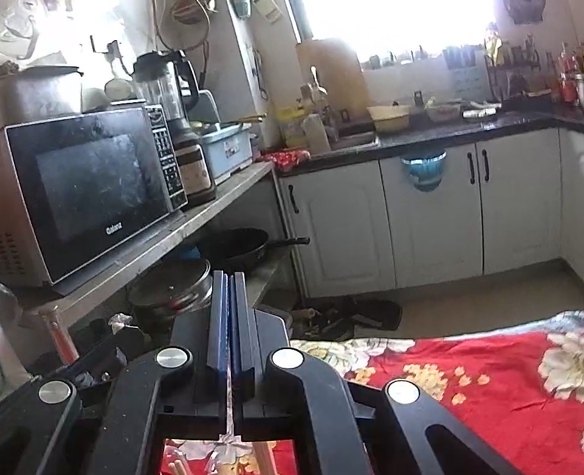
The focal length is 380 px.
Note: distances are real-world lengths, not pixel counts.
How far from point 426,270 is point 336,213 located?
0.491 m

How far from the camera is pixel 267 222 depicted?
5.331 ft

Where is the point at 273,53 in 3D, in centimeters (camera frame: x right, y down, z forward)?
(-7.5, -100.0, 187.3)

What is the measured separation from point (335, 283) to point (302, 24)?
55.96 inches

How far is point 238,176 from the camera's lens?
130.3 centimetres

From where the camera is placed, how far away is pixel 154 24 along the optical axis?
1.384 m

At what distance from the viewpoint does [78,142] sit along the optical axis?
0.572 metres

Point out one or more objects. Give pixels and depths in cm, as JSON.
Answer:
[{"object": "red floral cloth", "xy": [504, 401], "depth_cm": 40.4}]

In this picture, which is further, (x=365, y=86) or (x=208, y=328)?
(x=365, y=86)

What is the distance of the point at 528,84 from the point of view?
5.011 feet

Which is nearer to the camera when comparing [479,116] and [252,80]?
[479,116]

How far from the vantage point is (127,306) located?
42.86 inches

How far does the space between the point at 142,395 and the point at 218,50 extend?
6.096 feet

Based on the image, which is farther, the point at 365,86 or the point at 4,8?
the point at 365,86

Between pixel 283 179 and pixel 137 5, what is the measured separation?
101.0cm

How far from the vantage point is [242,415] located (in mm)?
73

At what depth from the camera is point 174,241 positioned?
0.787 meters

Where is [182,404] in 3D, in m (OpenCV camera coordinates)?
(-0.022, 0.037, 0.073)
